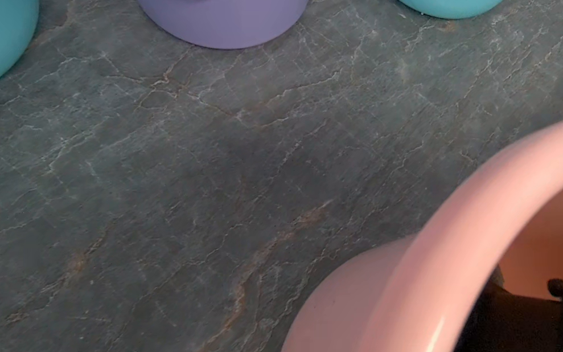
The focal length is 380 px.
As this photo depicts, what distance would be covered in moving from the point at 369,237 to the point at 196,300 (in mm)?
136

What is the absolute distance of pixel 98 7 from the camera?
1.258ft

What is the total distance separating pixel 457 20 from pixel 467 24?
11 millimetres

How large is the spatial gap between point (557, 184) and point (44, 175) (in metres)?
0.34

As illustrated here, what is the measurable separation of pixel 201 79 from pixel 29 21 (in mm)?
128

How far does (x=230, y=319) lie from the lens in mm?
277

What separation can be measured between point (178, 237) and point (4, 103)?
0.549 ft

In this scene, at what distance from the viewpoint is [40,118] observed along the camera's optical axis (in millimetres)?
342

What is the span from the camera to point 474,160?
12.71 inches

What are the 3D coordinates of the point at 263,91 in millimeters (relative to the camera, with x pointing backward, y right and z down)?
(-350, -12, -67)

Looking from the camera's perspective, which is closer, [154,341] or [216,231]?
[154,341]

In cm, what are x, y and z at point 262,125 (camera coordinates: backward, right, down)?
(-33.7, -1.2, -3.8)

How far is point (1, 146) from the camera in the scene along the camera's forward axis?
1.092 ft

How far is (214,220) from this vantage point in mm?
306

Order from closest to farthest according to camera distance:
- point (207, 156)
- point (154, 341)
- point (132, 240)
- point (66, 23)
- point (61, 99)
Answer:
point (154, 341) → point (132, 240) → point (207, 156) → point (61, 99) → point (66, 23)

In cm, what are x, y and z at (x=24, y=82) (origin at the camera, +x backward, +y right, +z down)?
(-35.5, -19.4, -6.5)

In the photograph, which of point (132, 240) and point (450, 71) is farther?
point (450, 71)

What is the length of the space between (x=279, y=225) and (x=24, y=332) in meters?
0.18

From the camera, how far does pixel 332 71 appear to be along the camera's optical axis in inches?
14.11

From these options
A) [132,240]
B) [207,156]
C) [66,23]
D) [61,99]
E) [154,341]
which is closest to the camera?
[154,341]

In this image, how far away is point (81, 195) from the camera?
0.32 m

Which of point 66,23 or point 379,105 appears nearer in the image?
point 379,105

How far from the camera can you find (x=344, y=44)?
370 millimetres
